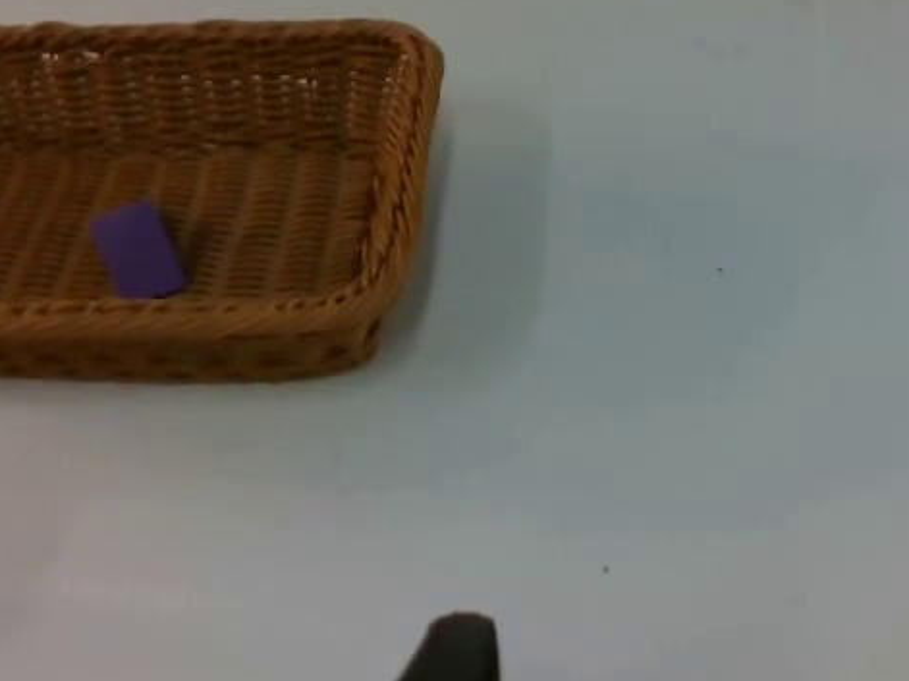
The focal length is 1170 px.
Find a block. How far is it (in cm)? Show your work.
Position in the image: (137, 251)
Endpoints: (108, 267), (172, 239)
Span in the image = √((172 − 108)² + (267 − 239)²) = 70 px
Real span ≈ 3.0 cm
Depth = focal length × real span ÷ span in the image = 1170 × 3.0 ÷ 70 = 50.1 cm
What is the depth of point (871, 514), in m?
0.44
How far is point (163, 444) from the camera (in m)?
0.48
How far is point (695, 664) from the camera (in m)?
0.41
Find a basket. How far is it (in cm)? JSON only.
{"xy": [406, 172], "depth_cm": 50.1}
